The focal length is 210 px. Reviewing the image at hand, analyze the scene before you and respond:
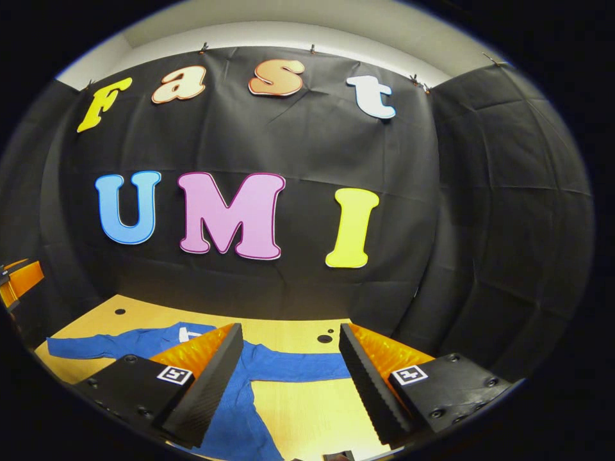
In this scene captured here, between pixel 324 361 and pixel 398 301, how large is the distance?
0.47 m

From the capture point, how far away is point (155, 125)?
1.711 feet

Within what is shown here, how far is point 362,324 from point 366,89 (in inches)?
46.86

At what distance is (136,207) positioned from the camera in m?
0.57

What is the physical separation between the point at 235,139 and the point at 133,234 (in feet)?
1.86

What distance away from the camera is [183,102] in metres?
0.53

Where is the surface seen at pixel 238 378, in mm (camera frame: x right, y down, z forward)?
(-168, 440, 379)

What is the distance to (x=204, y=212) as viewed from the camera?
609 mm

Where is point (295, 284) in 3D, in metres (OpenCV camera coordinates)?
(-0.041, 0.222, 0.716)

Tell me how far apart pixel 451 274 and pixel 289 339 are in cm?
70.7

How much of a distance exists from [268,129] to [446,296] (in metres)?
1.00

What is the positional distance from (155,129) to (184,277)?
2.212 ft

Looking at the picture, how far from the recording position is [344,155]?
677 millimetres

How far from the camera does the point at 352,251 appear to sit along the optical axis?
2.348 feet

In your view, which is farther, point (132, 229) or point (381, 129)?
point (381, 129)

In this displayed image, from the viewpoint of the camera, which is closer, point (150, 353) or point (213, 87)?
point (150, 353)

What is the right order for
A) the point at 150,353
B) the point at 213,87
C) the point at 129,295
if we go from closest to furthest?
the point at 150,353, the point at 213,87, the point at 129,295

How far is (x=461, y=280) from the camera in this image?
25.30 inches

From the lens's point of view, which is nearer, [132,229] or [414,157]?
[132,229]

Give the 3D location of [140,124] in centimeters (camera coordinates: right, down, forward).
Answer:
(-64.6, -49.5, 50.1)

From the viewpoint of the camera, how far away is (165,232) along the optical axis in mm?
612

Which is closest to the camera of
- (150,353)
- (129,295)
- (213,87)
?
(150,353)

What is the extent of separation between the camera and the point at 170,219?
60.7cm
